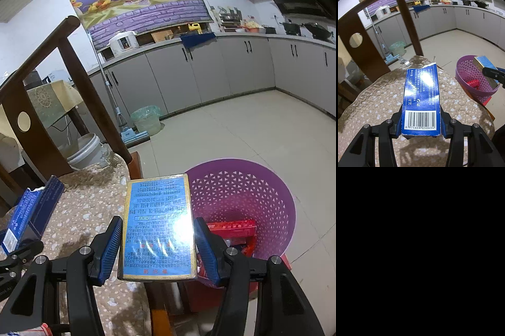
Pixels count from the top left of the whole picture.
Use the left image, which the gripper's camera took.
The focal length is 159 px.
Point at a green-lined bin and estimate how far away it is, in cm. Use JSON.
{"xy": [147, 120], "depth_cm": 128.1}
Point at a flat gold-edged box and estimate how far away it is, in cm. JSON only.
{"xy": [159, 230], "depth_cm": 10.6}
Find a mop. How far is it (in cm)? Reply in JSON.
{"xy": [132, 135], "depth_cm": 131.2}
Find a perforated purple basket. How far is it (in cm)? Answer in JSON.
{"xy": [276, 197], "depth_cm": 21.5}
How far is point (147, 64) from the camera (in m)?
1.16
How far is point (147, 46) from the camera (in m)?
1.04
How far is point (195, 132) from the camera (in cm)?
118.8
